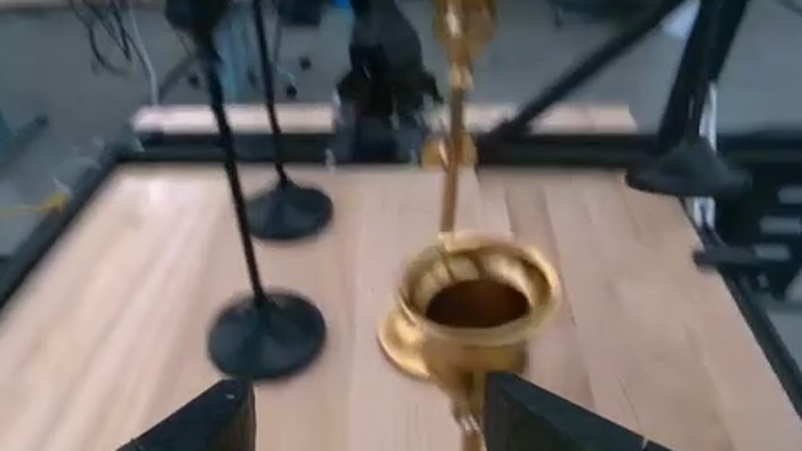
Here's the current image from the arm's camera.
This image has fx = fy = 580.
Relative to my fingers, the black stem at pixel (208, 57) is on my left.
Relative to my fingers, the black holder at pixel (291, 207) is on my left.
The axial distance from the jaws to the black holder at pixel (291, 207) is three hundred eighteen millimetres.
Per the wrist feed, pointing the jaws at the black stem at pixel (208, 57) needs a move up.
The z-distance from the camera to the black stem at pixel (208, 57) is two hundred twenty-two millimetres.
